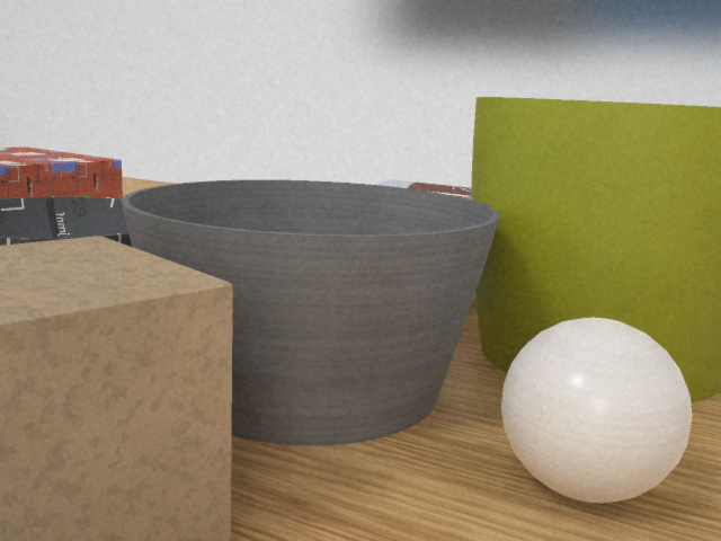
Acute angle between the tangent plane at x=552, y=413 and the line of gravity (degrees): 13°
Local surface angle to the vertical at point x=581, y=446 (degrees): 0°
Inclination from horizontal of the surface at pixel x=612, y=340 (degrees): 23°
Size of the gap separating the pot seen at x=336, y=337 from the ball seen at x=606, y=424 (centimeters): 3.0 centimetres
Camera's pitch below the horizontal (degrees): 13°
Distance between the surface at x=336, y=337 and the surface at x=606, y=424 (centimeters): 8.6 centimetres
